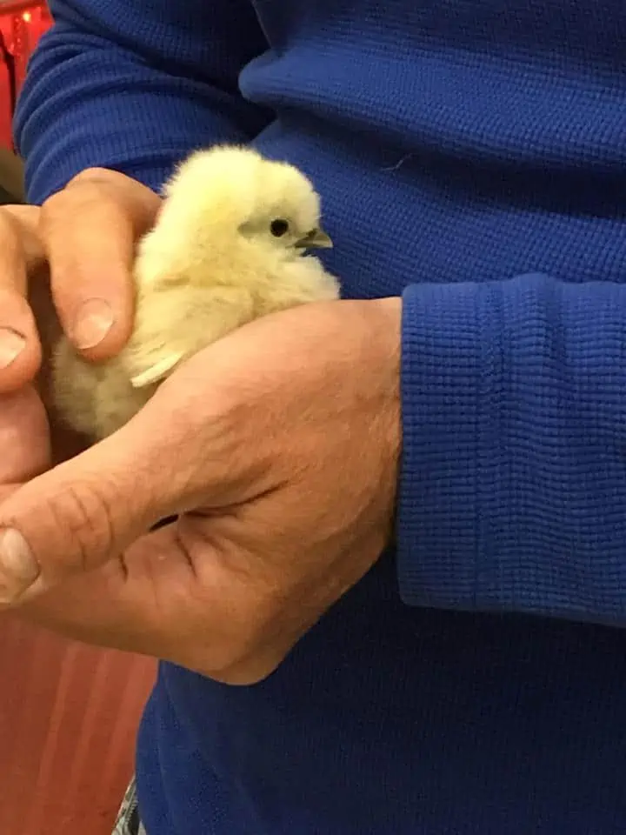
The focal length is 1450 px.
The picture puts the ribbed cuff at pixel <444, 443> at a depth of 15 inches.
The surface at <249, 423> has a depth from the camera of 14 inches.
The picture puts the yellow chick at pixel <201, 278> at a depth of 15 inches.
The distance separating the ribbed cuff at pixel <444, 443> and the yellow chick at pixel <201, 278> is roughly 3 inches.
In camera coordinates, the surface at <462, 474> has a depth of 15 inches.
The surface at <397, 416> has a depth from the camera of 15 inches.
